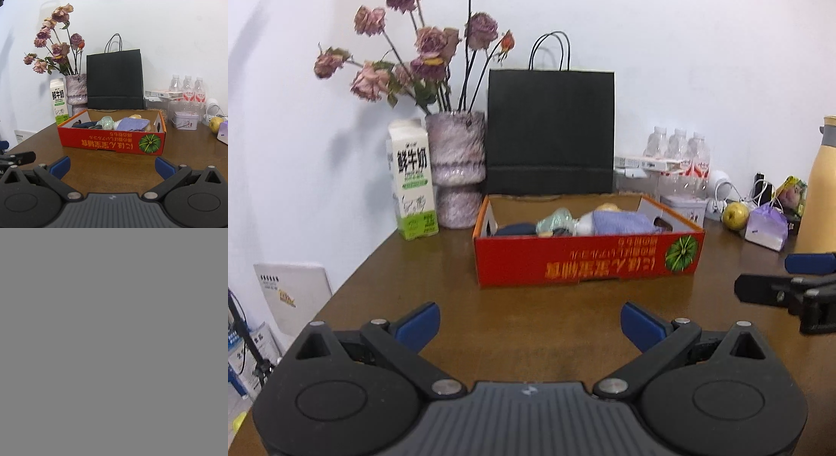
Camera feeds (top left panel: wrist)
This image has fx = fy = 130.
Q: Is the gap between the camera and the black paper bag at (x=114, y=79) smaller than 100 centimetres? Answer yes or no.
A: Yes.
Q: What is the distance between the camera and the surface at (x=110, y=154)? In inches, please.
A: 13.9 inches, roughly.
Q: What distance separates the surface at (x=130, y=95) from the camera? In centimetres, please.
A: Its depth is about 53.8 centimetres.
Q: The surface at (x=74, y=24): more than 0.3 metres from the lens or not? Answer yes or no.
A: Yes.
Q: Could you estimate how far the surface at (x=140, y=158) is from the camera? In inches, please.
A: Roughly 12.8 inches from the viewpoint.
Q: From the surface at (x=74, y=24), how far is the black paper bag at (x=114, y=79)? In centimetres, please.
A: It comes to 46.4 centimetres.
